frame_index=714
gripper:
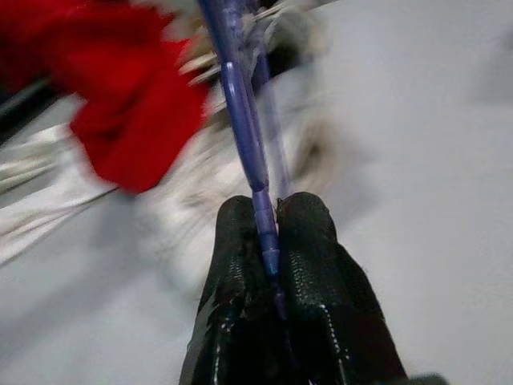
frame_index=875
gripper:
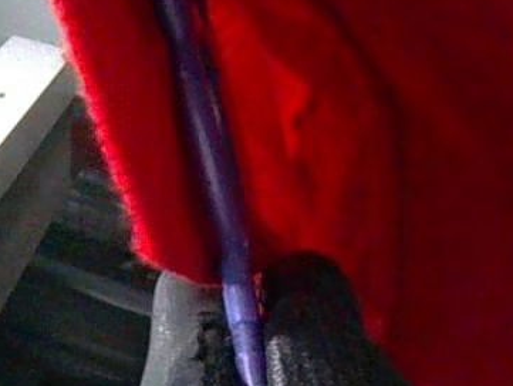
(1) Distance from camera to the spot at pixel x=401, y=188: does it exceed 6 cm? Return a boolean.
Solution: True
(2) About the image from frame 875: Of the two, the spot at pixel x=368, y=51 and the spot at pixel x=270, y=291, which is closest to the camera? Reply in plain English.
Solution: The spot at pixel x=270, y=291 is nearer the lens.
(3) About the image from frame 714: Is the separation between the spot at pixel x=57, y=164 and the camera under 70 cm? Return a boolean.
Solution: True
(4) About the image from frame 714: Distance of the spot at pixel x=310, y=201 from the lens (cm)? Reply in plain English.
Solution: Around 8 cm.
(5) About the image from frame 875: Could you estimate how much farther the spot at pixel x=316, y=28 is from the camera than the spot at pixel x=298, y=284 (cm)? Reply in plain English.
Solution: It's 3 cm farther away.
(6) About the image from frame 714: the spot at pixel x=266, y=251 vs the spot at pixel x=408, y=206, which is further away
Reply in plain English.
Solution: The spot at pixel x=408, y=206 is more distant.
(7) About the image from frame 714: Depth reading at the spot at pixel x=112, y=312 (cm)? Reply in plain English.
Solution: I'd say 18 cm.
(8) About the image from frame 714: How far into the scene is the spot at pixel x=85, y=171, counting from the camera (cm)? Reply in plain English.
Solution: 32 cm or so.
